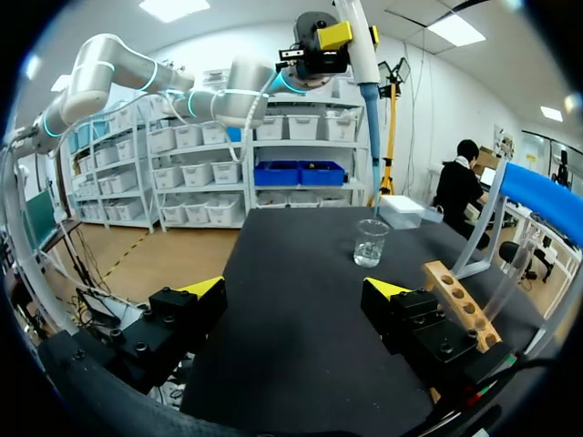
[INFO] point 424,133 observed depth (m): 2.058
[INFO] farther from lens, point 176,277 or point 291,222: point 176,277
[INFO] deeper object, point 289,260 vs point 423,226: point 423,226
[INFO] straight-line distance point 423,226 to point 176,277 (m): 1.671
